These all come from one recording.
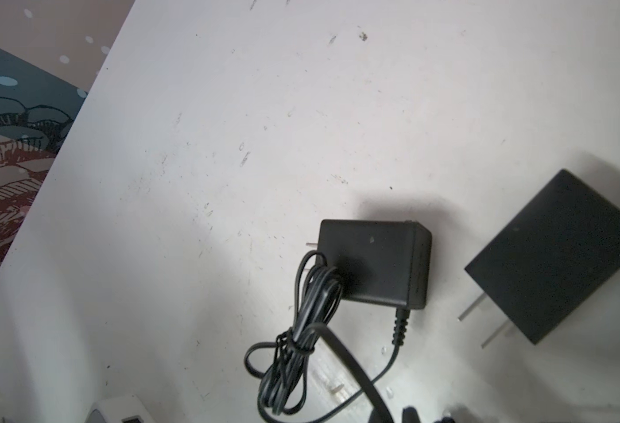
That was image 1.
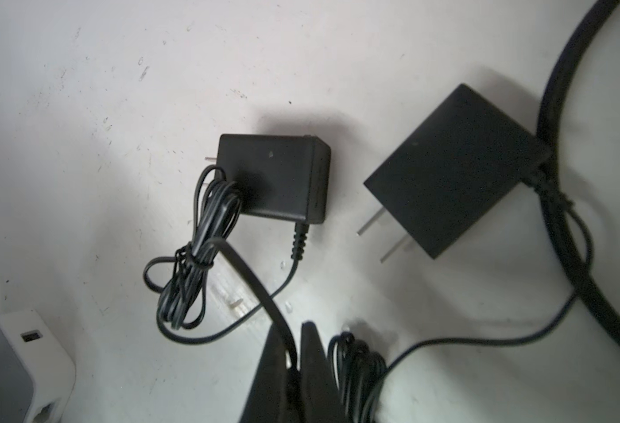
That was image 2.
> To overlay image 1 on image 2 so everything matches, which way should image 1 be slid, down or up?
up
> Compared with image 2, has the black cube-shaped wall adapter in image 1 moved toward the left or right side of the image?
right
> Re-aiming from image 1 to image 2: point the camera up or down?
down
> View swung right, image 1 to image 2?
yes
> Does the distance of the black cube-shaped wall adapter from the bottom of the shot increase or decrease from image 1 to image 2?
increase
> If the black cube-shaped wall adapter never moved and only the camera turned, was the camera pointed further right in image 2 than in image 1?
yes
